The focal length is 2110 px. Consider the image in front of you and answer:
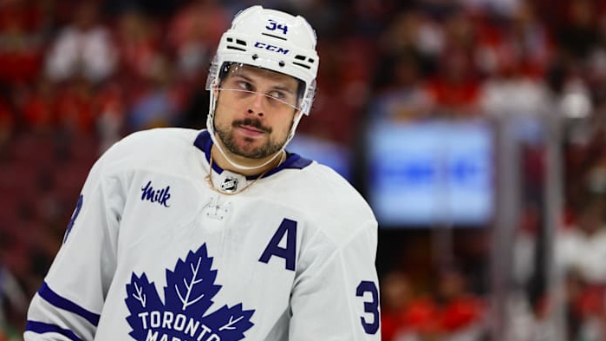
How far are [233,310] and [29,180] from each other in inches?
453

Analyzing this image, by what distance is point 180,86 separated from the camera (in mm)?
17670

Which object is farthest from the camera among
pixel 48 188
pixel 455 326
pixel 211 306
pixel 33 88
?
pixel 33 88

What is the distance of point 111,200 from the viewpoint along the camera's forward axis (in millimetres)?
5070

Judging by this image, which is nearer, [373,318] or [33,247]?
[373,318]

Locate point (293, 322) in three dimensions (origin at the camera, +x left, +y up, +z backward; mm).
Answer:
(22, -345, -4813)

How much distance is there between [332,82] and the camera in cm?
1906

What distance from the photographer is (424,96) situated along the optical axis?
58.5 feet

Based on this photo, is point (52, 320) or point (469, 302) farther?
point (469, 302)

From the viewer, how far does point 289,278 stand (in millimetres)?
4820

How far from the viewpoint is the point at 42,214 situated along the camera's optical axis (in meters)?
15.5

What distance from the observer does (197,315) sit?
4797 millimetres

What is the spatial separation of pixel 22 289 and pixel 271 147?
30.1 feet

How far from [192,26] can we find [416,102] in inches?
155

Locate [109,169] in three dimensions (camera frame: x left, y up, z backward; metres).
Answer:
(0.47, 0.00, -5.10)

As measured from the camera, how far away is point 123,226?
16.4 ft

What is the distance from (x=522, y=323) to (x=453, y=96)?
5.59m

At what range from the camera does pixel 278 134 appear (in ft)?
16.5

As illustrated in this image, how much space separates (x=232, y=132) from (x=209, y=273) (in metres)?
0.36

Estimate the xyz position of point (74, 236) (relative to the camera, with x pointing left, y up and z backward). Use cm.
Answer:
(55, -16, -505)

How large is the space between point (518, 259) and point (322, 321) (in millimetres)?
8279

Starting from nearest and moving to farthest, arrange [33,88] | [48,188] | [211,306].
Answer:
1. [211,306]
2. [48,188]
3. [33,88]
